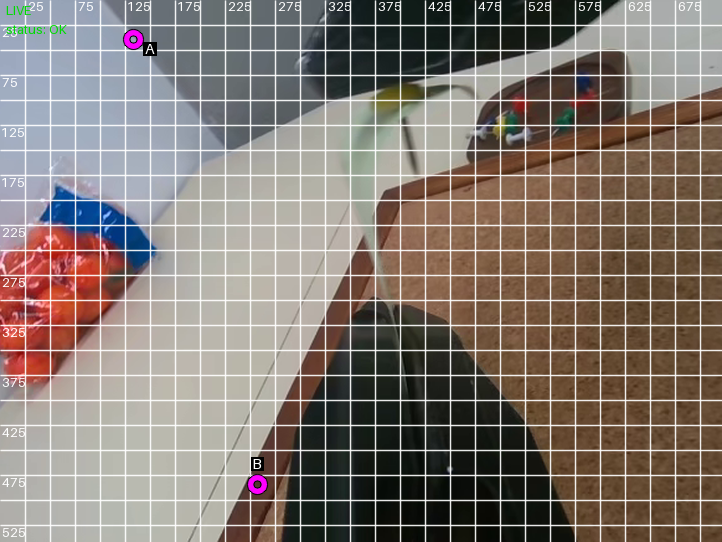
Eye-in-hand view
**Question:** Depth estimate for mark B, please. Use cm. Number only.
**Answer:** 20.5

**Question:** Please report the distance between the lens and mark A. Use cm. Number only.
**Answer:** 73.0

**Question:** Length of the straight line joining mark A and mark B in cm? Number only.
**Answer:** 75.1

